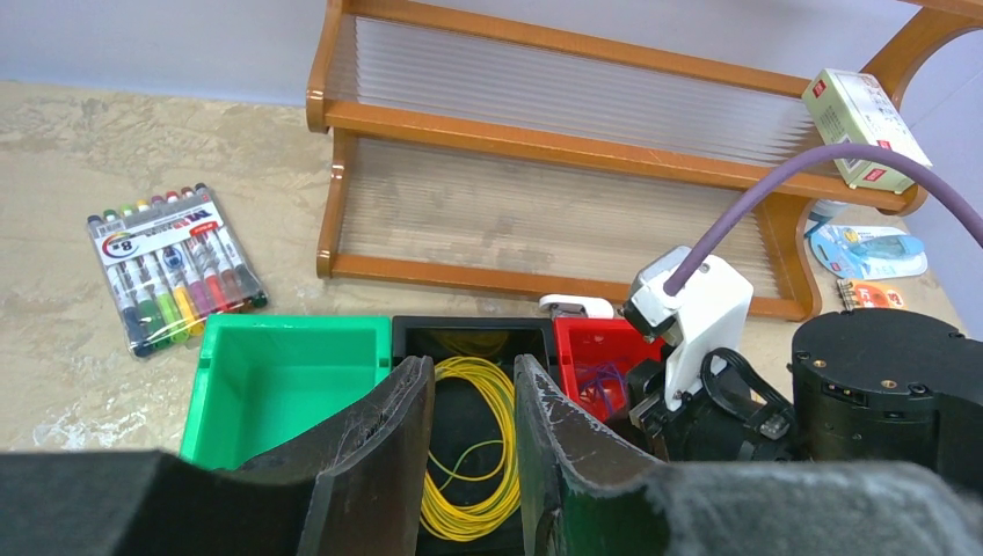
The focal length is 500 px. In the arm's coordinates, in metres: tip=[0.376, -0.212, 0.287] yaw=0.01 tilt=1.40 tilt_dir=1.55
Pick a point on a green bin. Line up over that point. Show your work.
Green bin: pixel (283, 375)
Where the gripper would land: (414, 503)
Gap right in the image: about -0.113 m
Gap up in the image: about 0.088 m
Image right, in the arm's axes = (cos(yaw), sin(yaw)) = (cos(0.01), sin(0.01)) = (1.000, 0.010)
Image up, in the arm's axes = (-sin(yaw), cos(yaw)) = (-0.010, 1.000)
Move = gap right * image right + gap up * image up = -0.113 * (1.000, 0.010) + 0.088 * (-0.010, 1.000) = (-0.114, 0.087) m
Target = tip + move = (0.376, -0.212) + (-0.114, 0.087) = (0.262, -0.125) m
Length of the move = sqrt((-0.114)^2 + 0.087^2) = 0.143 m
Already lined up (within 0.02 m)? 0.143 >= 0.02, so no
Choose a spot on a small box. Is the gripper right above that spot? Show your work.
Small box: pixel (864, 109)
Where the gripper would land: (414, 503)
Gap right in the image: about 0.332 m
Gap up in the image: about 0.286 m
Image right, in the arm's axes = (cos(yaw), sin(yaw)) = (cos(0.01), sin(0.01)) = (1.000, 0.010)
Image up, in the arm's axes = (-sin(yaw), cos(yaw)) = (-0.010, 1.000)
Move = gap right * image right + gap up * image up = 0.332 * (1.000, 0.010) + 0.286 * (-0.010, 1.000) = (0.329, 0.289) m
Target = tip + move = (0.376, -0.212) + (0.329, 0.289) = (0.705, 0.077) m
Length of the move = sqrt(0.329^2 + 0.289^2) = 0.438 m
Lined up (within 0.02 m)? 0.438 >= 0.02, so no
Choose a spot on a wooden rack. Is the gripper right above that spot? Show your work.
Wooden rack: pixel (556, 150)
Where the gripper would land: (414, 503)
Gap right in the image: about 0.072 m
Gap up in the image: about 0.219 m
Image right, in the arm's axes = (cos(yaw), sin(yaw)) = (cos(0.01), sin(0.01)) = (1.000, 0.010)
Image up, in the arm's axes = (-sin(yaw), cos(yaw)) = (-0.010, 1.000)
Move = gap right * image right + gap up * image up = 0.072 * (1.000, 0.010) + 0.219 * (-0.010, 1.000) = (0.070, 0.220) m
Target = tip + move = (0.376, -0.212) + (0.070, 0.220) = (0.446, 0.008) m
Length of the move = sqrt(0.070^2 + 0.220^2) = 0.231 m
Lined up (within 0.02 m)? 0.231 >= 0.02, so no
